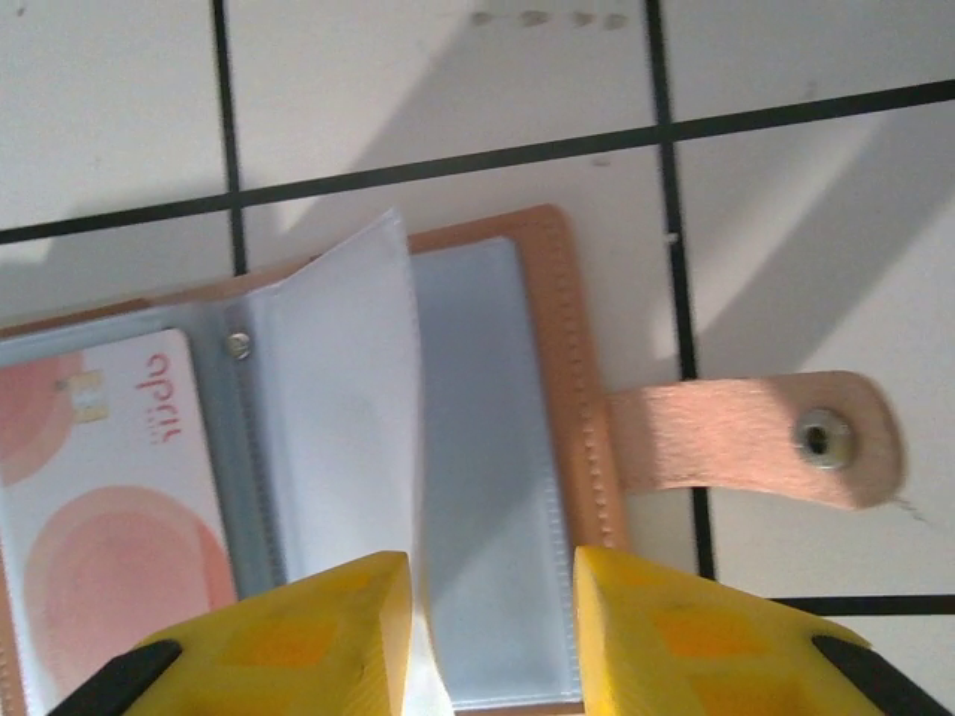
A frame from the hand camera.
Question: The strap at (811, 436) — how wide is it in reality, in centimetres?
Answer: roughly 2.2 cm

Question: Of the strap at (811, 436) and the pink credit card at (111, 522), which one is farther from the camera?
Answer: the pink credit card

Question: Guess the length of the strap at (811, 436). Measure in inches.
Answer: roughly 2.2 in

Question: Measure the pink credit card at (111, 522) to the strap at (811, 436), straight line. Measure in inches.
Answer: roughly 6.1 in

